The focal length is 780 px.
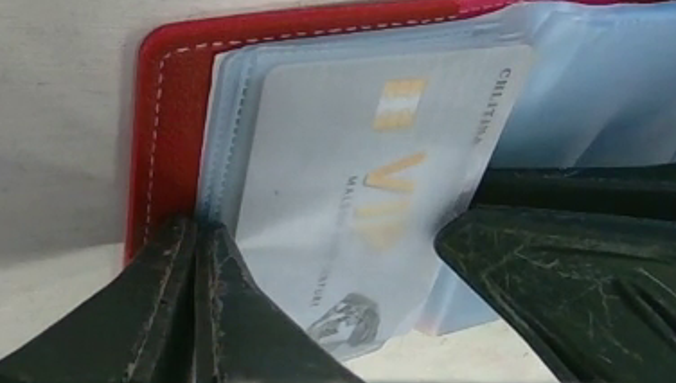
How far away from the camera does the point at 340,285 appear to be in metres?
0.174

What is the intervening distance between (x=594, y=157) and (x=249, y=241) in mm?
90

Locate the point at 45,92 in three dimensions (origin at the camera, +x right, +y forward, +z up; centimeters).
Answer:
(-4.4, 11.3, 1.5)

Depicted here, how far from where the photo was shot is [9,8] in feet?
0.327

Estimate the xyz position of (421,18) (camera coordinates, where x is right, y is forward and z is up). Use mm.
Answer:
(14, 141, 31)

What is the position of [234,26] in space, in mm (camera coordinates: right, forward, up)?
(-17, 121, 26)

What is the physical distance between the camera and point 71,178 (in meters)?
0.128

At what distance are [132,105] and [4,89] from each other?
21 millimetres

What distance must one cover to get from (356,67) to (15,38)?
5.7cm

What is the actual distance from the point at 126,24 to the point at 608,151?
0.127m

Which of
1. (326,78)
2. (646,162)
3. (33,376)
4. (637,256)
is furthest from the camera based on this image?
(646,162)

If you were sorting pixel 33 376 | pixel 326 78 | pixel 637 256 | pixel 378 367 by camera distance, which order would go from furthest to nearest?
pixel 378 367 → pixel 637 256 → pixel 326 78 → pixel 33 376

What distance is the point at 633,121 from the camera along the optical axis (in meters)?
0.190

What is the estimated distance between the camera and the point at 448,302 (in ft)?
0.648

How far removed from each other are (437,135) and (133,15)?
0.068 meters

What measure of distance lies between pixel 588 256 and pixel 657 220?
2.7cm

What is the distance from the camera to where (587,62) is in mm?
167

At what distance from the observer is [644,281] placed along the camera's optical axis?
159mm

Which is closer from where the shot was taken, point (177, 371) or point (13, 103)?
point (177, 371)

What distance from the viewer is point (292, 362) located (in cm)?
8.2

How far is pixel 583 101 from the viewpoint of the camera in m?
0.176

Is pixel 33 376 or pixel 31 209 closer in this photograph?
pixel 33 376
